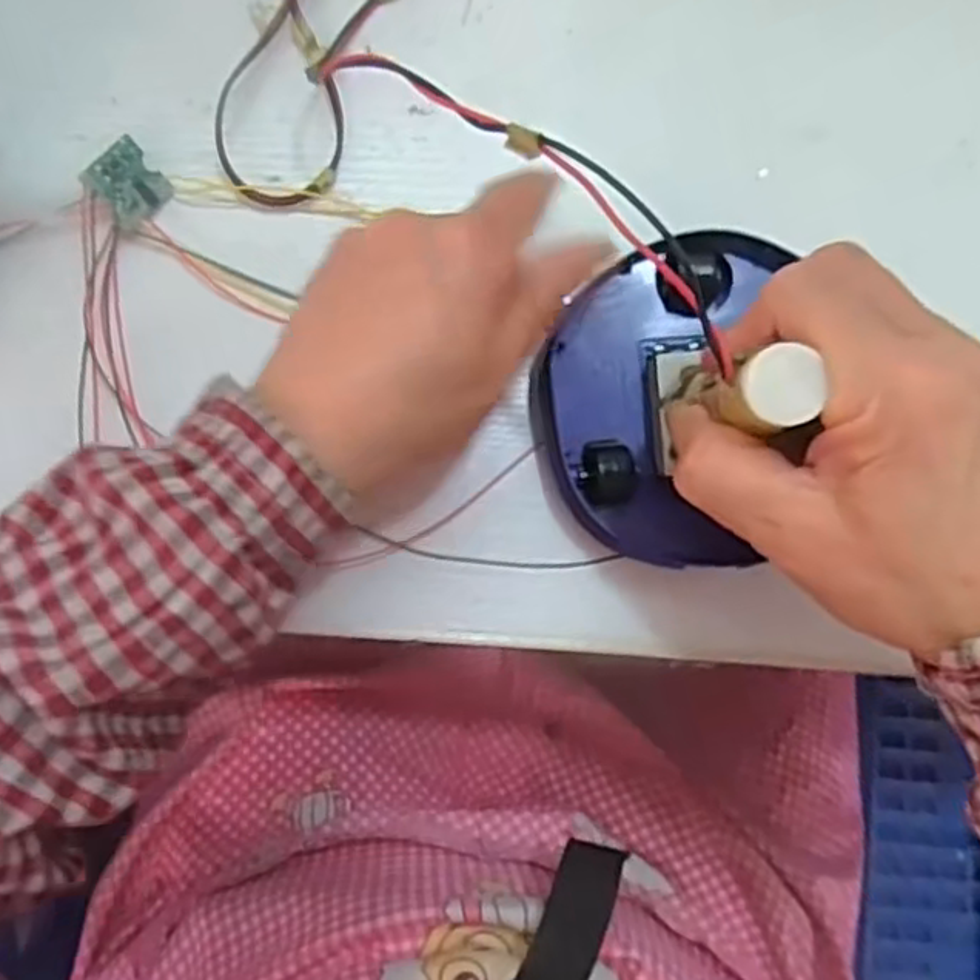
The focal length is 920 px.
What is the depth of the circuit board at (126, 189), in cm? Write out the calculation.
Edge pixels: (99, 154), (154, 215)
Physical size ~ 2.9 cm
Apparent size = sqrt((154 - 99)**2 + (215 - 154)**2) = 82 px
Depth = focal length * physical size / apparent size = 920 * 2.9 / 82 = 32.5 cm
